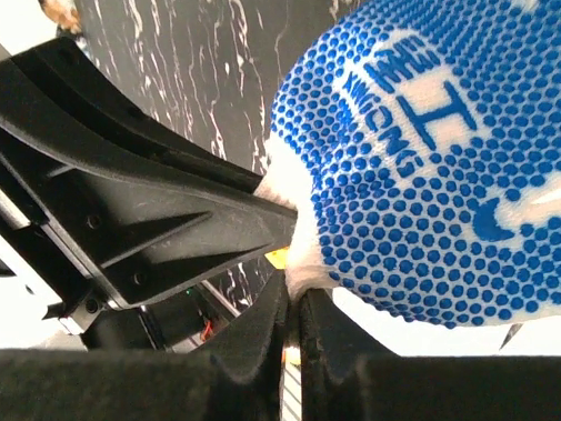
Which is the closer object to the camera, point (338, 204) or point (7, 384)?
point (7, 384)

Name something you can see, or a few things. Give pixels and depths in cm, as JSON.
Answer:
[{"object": "blue-dotted glove", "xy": [470, 170], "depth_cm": 11.5}]

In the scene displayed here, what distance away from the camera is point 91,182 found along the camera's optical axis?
16.5 centimetres

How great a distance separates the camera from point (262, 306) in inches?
4.11

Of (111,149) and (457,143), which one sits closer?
(457,143)

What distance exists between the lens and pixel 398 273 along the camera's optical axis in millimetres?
115

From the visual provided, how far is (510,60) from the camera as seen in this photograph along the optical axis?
12.3 cm

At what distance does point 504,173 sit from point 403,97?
35mm

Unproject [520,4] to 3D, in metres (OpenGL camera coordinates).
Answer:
(0.071, 0.061, -0.124)

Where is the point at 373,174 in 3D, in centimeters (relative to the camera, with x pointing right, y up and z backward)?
(2.6, 1.0, -12.1)

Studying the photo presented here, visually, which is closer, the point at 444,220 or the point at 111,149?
the point at 444,220

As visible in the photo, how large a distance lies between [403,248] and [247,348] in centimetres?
5.5

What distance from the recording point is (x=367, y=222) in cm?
11.8

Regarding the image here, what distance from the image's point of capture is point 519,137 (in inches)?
4.53

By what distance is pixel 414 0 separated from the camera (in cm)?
14.7

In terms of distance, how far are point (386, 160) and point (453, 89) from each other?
29 millimetres

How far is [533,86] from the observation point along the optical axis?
0.116 meters

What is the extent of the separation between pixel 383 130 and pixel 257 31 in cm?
17.0
